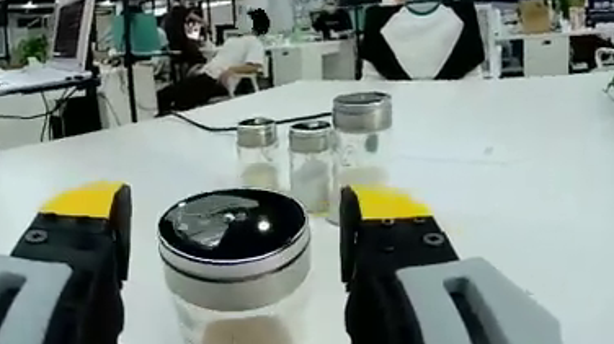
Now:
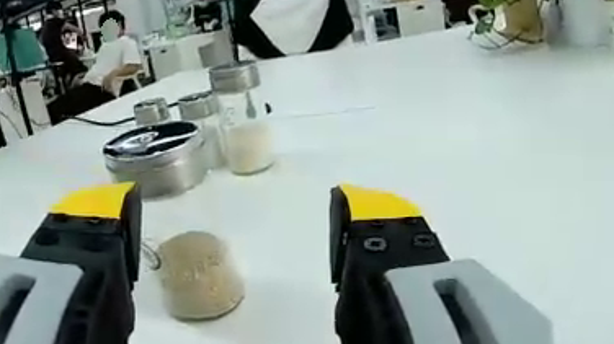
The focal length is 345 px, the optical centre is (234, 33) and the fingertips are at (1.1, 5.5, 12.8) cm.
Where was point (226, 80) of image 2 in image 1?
[352, 117]
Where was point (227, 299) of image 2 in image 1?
out of view
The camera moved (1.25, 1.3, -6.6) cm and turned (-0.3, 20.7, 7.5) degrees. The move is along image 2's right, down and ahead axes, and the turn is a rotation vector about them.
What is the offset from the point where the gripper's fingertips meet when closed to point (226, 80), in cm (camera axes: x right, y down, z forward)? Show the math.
Match in image 1: (352, 117)
Lens distortion: too large to triangulate
Depth by eye ≈ 35.6 cm
Right of the camera = (x - centre x) * depth / focal length = (226 - 234) * 35.6 / 345 = -0.8 cm
Down from the camera = (y - centre y) * depth / focal length = (80 - 33) * 35.6 / 345 = 4.8 cm
From the fingertips = (right, down, depth) - fingertips = (-0.8, 4.8, 35.6) - (1.1, 5.5, 12.8) = (-1.9, -0.7, 22.8) cm
Between the fingers? no
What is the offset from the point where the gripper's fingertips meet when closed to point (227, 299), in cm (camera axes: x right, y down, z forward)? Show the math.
Match in image 1: out of view, so can't triangulate
Depth by eye ≈ 16.0 cm
Right of the camera ≈ -0.4 cm
Down from the camera ≈ 15.8 cm
From the fingertips = (right, down, depth) - fingertips = (-0.4, 15.8, 16.0) - (1.1, 5.5, 12.8) = (-1.5, 10.3, 3.2) cm
Between the fingers? no
